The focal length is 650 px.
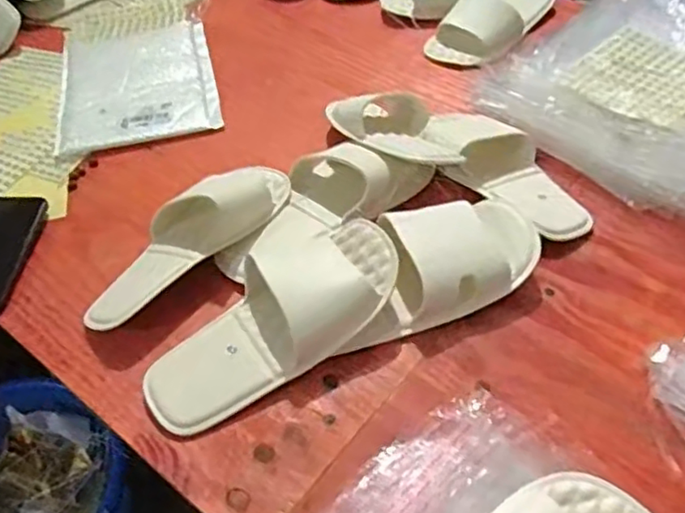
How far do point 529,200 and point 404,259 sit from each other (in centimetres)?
18.9

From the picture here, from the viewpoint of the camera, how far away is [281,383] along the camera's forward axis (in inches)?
22.97

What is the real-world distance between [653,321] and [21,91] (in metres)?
0.856

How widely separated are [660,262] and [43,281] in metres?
0.653

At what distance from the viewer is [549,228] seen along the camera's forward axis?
69.7cm

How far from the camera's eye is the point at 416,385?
588mm

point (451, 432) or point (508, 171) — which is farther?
point (508, 171)

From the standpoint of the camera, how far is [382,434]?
55.6 cm

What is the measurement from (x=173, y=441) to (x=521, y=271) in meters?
0.363

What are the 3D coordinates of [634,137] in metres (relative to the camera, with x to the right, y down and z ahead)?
(0.322, -0.132, 0.759)

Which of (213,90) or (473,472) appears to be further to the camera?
(213,90)

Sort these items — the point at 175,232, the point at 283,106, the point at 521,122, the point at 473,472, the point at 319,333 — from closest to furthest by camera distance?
the point at 473,472 → the point at 319,333 → the point at 175,232 → the point at 521,122 → the point at 283,106

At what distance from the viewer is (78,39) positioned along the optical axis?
0.984 metres

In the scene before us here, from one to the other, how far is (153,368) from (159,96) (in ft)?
1.415

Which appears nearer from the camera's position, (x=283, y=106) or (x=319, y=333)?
(x=319, y=333)

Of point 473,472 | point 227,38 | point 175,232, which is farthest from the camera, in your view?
point 227,38

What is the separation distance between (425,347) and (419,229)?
0.114 meters

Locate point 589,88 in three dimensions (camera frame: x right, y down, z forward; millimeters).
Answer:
(305, -208, 845)

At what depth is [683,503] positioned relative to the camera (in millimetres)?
522

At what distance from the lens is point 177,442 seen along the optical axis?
55.9 centimetres

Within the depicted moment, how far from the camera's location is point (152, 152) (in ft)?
2.645

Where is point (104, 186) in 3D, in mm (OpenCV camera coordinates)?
(-296, -86, 781)

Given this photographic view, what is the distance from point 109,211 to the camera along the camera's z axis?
2.489 feet
